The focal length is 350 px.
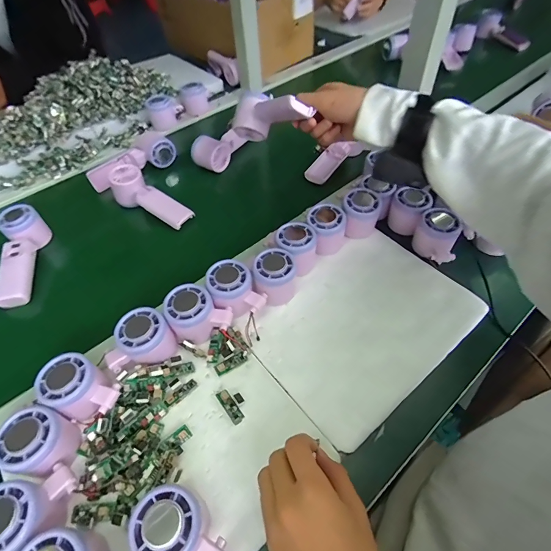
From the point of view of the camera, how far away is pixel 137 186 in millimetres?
591

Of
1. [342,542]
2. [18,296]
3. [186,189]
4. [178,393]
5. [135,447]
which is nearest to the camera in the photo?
[342,542]

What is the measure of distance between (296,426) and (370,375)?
0.108m

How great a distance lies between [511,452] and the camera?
28.2 centimetres

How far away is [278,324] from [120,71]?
26.31 inches

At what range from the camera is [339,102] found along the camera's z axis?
0.435 meters

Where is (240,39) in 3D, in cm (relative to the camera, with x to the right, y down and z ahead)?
(-7.6, -51.9, 76.2)

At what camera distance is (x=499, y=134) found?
362 mm

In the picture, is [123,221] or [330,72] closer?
[123,221]

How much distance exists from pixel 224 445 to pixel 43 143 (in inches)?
26.28

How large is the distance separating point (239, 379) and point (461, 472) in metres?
0.241

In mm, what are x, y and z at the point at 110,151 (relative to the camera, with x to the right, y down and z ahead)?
(-344, -258, 722)

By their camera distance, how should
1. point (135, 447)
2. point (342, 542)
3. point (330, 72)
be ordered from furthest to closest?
point (330, 72), point (135, 447), point (342, 542)

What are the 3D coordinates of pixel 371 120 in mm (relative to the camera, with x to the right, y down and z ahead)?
(113, -182, 406)

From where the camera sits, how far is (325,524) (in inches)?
9.69

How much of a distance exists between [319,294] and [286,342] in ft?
0.270

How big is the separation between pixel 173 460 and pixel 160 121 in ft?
2.214

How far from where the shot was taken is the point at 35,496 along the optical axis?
29.3 centimetres

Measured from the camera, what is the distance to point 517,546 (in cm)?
24.9

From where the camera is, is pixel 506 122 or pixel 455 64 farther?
pixel 455 64

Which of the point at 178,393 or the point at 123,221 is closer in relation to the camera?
the point at 178,393

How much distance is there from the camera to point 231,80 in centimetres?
85.8

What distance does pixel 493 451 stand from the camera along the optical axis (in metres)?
0.302
